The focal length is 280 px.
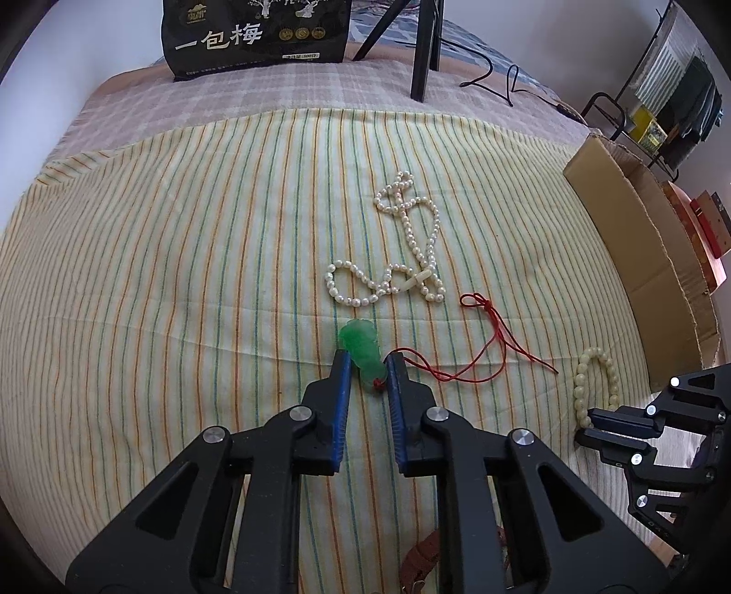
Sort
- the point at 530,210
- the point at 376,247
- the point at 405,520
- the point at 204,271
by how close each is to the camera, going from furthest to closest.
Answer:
the point at 530,210 > the point at 376,247 > the point at 204,271 > the point at 405,520

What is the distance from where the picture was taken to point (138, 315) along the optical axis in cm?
10.8

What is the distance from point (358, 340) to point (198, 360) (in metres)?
0.074

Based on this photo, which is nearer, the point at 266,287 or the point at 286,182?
the point at 266,287

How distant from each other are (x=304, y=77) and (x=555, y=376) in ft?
1.129

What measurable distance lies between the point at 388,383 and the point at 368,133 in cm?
18.1

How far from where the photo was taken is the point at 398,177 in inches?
6.84

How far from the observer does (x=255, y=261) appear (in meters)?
0.133

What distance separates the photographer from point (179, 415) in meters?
0.095

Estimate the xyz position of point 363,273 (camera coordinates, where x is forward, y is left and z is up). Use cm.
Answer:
(14.0, 0.2, 0.7)

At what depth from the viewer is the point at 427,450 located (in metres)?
0.067

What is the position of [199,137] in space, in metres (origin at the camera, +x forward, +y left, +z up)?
(0.167, 0.129, 0.117)

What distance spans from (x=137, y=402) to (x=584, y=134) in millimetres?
665

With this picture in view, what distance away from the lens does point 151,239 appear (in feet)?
0.414

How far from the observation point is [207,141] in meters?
0.166

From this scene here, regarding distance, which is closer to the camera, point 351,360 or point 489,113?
point 351,360

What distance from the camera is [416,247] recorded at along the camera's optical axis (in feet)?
0.494
